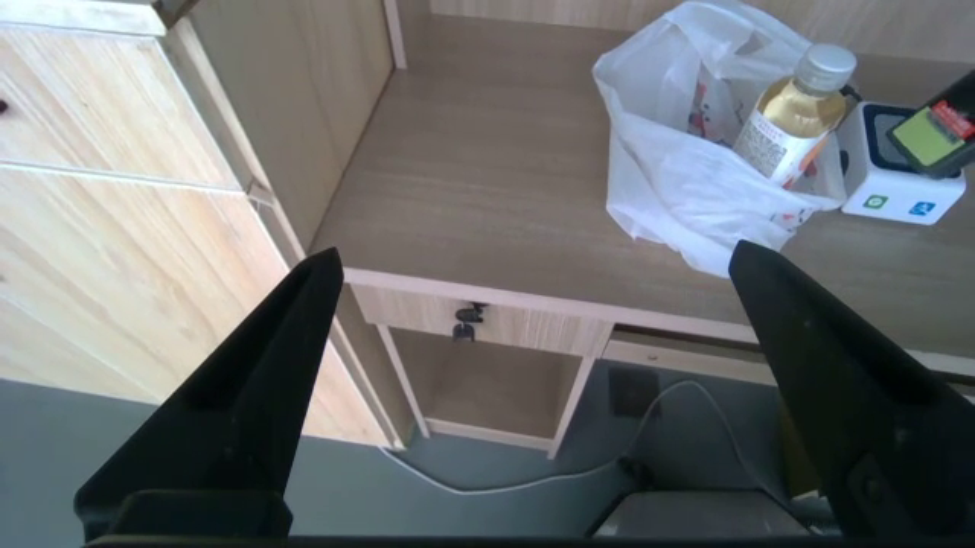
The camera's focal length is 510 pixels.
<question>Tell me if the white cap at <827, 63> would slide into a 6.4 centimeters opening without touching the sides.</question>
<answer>Yes</answer>
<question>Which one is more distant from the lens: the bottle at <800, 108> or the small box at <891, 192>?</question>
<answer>It would be the small box.</answer>
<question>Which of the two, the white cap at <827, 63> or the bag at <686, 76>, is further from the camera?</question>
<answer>The bag is the farther one.</answer>
